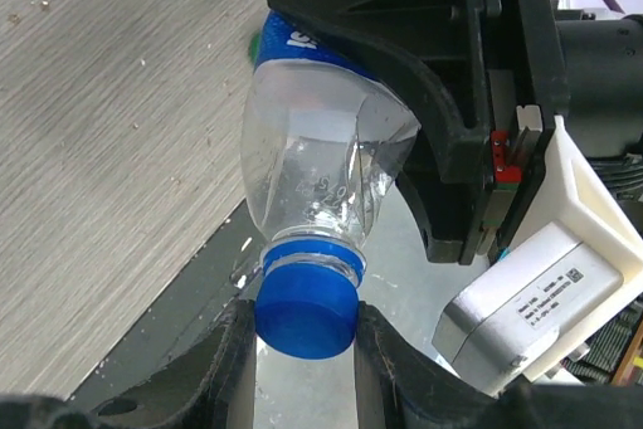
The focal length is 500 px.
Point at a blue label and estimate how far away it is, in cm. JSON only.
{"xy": [282, 40], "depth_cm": 18.7}
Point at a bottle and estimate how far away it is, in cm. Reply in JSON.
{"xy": [327, 133], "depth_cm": 16.2}
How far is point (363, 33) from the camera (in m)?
0.169
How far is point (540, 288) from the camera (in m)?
0.119
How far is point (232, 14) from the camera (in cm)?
33.5
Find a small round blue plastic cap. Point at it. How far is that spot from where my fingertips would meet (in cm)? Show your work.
Where the fingertips would meet: pixel (304, 304), depth ≈ 14.9 cm
Small round blue plastic cap: pixel (307, 303), depth ≈ 12.7 cm
Ahead = object depth - fingertip depth = 12.7 - 14.9 = -2.2 cm
Right of the fingertips ≈ 0.1 cm
Down from the fingertips ≈ -0.3 cm
Distance = √(ahead² + right² + down²) = √((-2.2)² + 0.1² + (-0.3)²) = 2.2 cm
